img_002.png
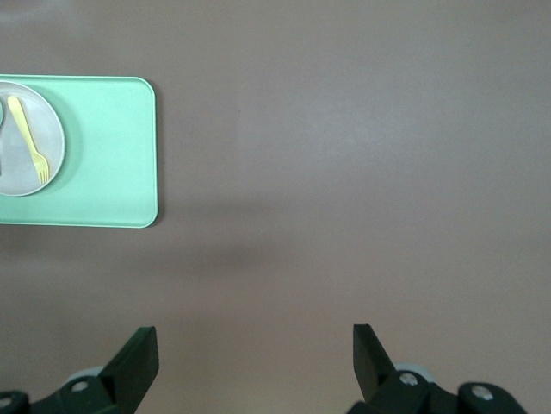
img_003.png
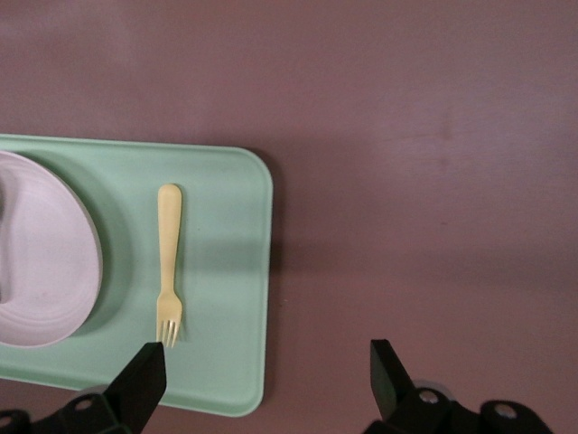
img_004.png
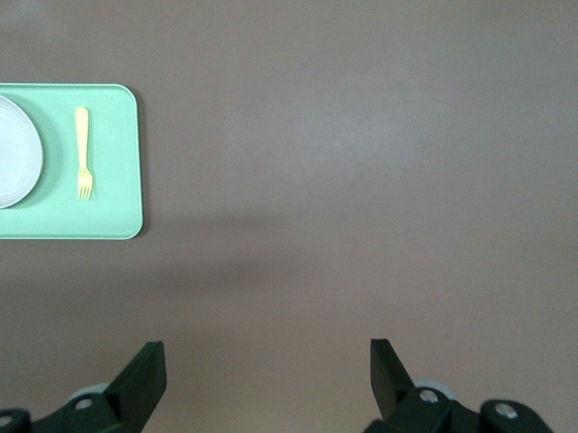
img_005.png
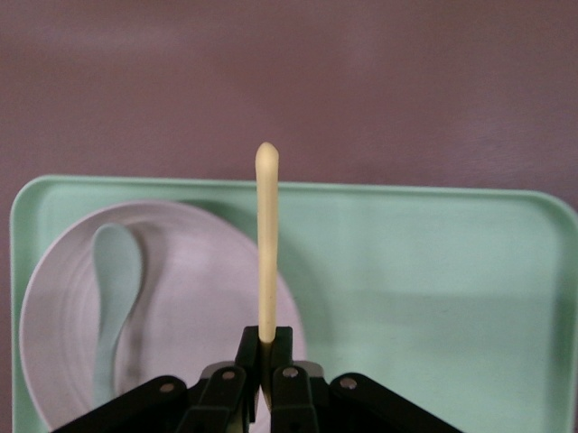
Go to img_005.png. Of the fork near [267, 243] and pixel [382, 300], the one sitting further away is pixel [382, 300].
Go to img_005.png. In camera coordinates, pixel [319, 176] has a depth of 229mm.
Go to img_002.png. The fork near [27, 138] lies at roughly 595mm from the camera.
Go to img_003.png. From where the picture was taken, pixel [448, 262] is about 300mm away.
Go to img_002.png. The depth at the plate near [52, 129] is 593mm.
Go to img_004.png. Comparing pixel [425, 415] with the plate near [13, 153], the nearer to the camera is pixel [425, 415].
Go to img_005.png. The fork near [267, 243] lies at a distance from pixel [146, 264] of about 158mm.
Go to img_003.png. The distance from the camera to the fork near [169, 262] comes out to 334mm.
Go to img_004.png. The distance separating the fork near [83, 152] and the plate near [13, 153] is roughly 120mm.
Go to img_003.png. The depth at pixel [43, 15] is 310mm.
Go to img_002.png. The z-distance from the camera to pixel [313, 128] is 583mm.
